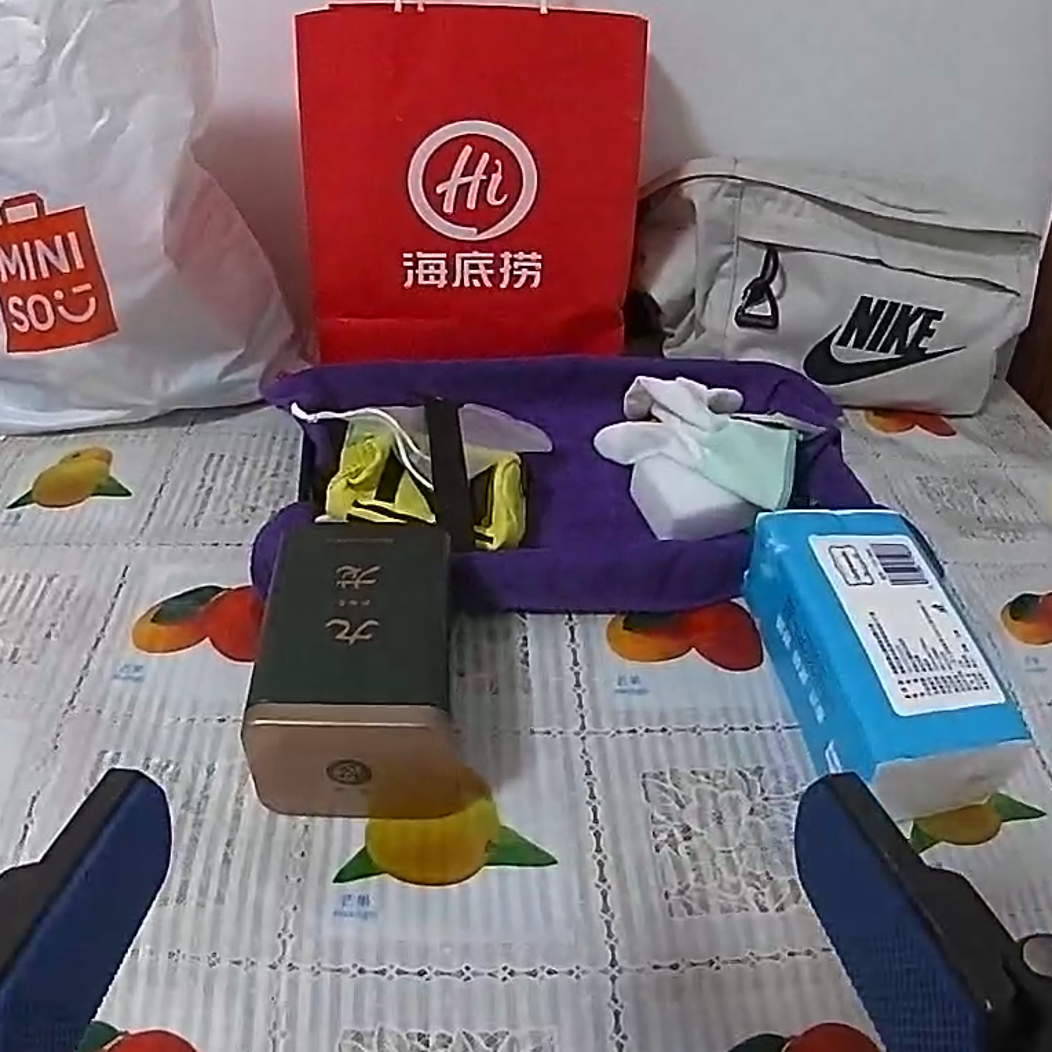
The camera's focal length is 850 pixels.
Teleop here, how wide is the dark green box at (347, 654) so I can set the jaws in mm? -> About 79 millimeters
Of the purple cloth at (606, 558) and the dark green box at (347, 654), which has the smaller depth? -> The dark green box
